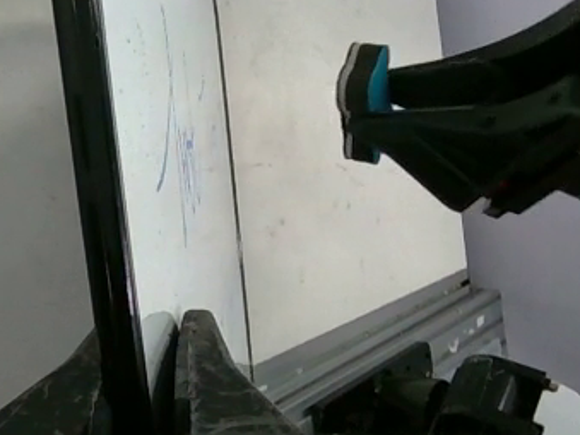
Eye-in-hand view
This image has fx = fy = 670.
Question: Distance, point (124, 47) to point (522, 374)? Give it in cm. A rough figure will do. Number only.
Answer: 54

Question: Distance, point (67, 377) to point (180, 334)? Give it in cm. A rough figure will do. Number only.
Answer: 3

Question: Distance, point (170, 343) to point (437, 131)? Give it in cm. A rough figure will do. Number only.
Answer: 27

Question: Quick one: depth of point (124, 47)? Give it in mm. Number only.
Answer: 110

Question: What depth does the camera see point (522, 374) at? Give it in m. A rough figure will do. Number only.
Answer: 0.58

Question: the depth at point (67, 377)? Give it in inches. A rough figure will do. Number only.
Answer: 4

